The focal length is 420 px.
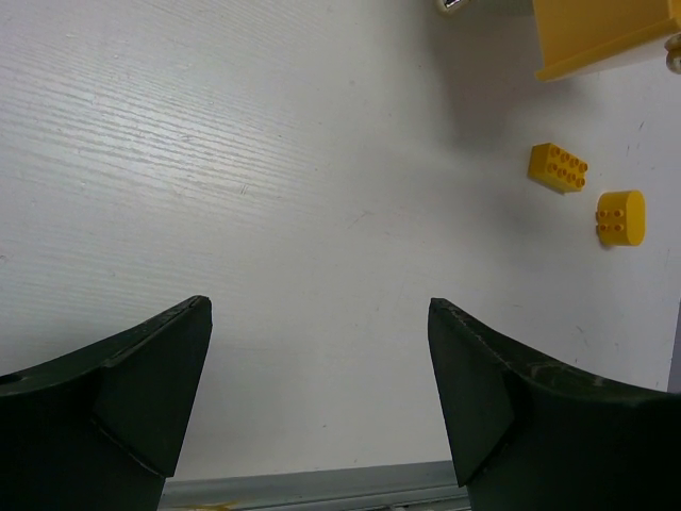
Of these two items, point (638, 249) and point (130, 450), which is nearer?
point (130, 450)

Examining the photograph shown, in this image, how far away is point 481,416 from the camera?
0.309 ft

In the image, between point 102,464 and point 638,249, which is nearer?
point 102,464

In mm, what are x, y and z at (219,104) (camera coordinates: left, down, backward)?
(75, -103, -277)

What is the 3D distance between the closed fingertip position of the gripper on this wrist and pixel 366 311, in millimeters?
196

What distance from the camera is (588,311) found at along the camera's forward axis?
1.593 ft

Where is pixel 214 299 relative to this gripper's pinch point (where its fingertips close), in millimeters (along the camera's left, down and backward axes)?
(75, 10, -134)

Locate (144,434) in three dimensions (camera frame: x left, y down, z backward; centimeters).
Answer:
(4.5, 4.2, -9.8)

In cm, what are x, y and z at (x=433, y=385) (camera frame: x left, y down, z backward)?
(-9.2, 11.5, -37.9)

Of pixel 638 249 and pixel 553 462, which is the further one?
pixel 638 249

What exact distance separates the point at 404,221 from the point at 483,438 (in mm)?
272

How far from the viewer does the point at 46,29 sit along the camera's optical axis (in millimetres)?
231

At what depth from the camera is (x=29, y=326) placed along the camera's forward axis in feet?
0.770

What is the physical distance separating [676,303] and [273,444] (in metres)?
0.602

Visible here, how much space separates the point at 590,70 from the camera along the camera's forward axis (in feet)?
0.899

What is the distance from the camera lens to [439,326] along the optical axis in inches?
5.16

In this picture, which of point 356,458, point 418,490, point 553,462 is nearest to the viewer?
point 553,462

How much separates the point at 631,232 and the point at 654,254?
13.1cm

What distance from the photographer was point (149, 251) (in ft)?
0.859

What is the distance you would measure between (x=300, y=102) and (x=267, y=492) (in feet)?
0.948

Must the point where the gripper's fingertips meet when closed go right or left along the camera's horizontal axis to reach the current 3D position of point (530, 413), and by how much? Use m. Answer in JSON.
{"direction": "right", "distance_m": 0.039}

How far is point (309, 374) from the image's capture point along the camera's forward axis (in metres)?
0.320

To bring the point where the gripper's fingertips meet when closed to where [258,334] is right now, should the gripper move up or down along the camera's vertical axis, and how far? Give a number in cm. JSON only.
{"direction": "down", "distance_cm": 3.7}

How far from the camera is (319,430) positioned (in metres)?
0.327

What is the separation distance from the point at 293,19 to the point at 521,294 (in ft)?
1.090

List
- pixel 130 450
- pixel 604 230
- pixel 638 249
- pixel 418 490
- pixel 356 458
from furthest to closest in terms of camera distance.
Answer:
pixel 638 249 > pixel 604 230 > pixel 418 490 > pixel 356 458 > pixel 130 450

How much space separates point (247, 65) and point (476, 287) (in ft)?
0.907
